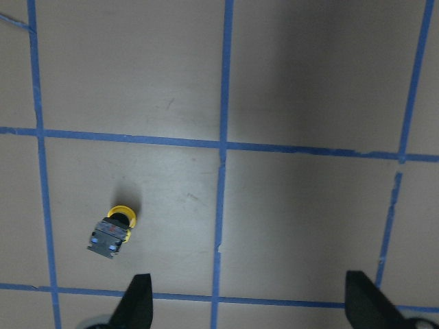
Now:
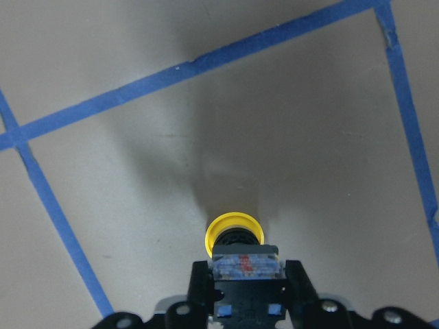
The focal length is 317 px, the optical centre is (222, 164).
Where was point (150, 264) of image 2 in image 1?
[78, 214]
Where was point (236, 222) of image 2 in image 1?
[127, 211]
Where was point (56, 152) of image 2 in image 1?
[54, 145]
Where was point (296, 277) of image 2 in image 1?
on the gripper
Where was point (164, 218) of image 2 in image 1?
[94, 195]
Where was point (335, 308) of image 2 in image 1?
on the gripper
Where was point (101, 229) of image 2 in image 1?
[61, 188]
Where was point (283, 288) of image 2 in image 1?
moved
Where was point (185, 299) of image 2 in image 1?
on the gripper
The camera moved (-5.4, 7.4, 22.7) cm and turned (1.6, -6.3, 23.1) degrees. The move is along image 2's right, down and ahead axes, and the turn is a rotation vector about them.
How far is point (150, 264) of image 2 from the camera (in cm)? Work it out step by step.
In image 1: (78, 214)
Lens distortion: small
Corrected for the turn = (78, 214) rotated by (-1.6, 6.3, -23.1) degrees = (148, 265)
Shift in x = 148 - 150 = -2 px, too small to triangulate
Depth by eye: about 22.8 cm
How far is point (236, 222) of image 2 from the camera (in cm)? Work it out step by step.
In image 1: (127, 211)
Lens distortion: small
Corrected for the turn = (127, 211) rotated by (-1.6, 6.3, -23.1) degrees = (190, 245)
Shift in x = 190 - 236 = -46 px
Pixels from centre = 190 - 222 = -32 px
Depth = (focal length * move right - pixels from centre * move ahead) / shift = (317 * (-5.4) - (-32) * 22.7) / (-46) = (-1711.8 - (-726.4)) / (-46) = -985.4 / (-46) = 21.4 cm
